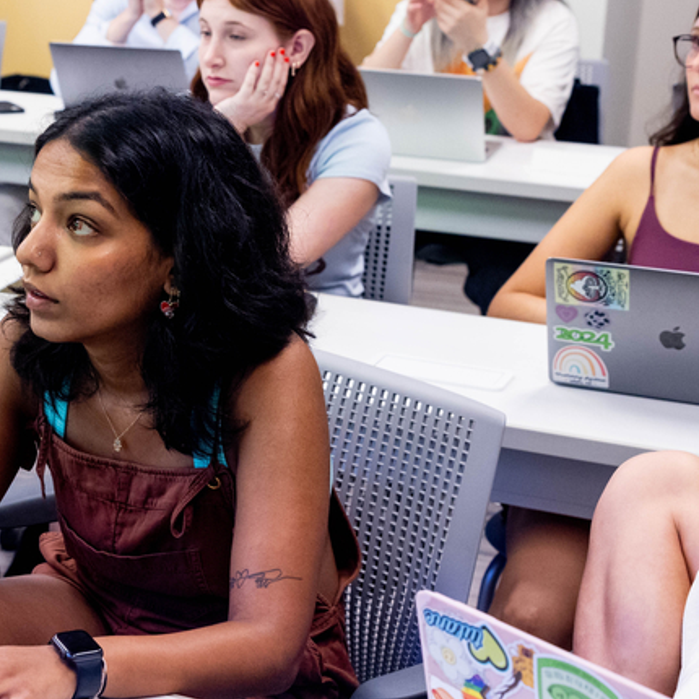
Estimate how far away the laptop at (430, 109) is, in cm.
321.5
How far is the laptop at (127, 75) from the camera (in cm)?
329.9
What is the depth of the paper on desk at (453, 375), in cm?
200.4
